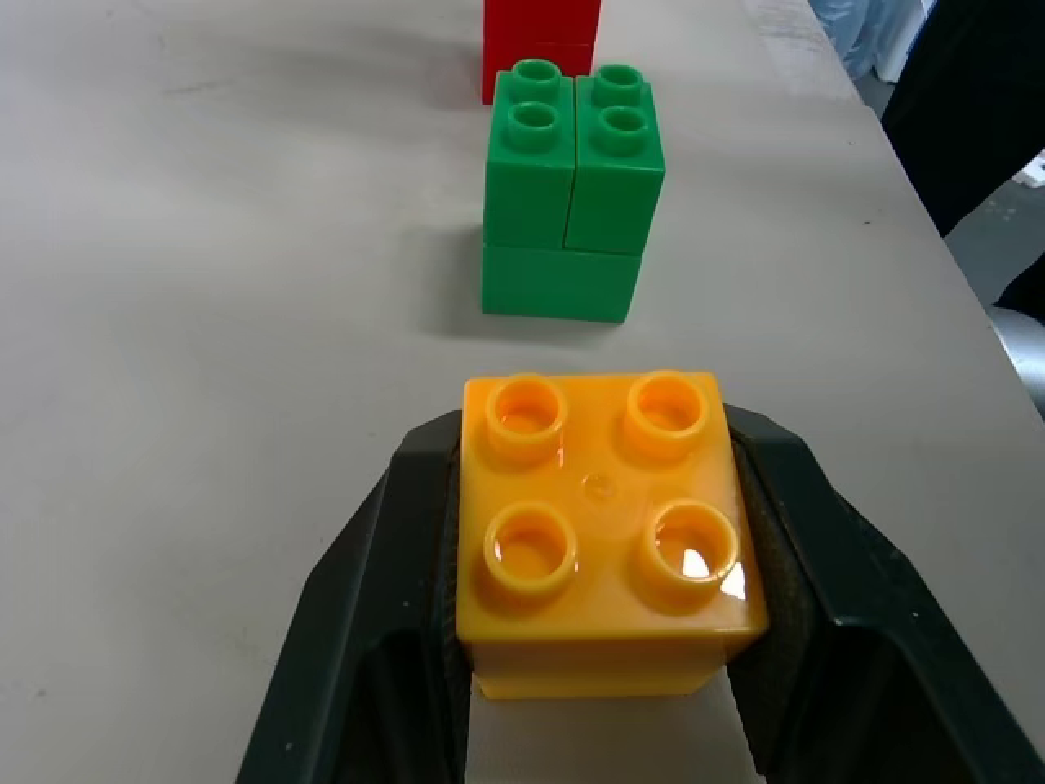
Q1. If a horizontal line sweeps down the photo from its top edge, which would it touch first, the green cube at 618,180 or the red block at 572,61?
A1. the red block

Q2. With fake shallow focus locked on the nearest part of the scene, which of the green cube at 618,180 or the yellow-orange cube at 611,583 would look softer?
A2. the green cube

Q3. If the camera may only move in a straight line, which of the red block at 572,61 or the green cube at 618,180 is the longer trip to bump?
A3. the red block

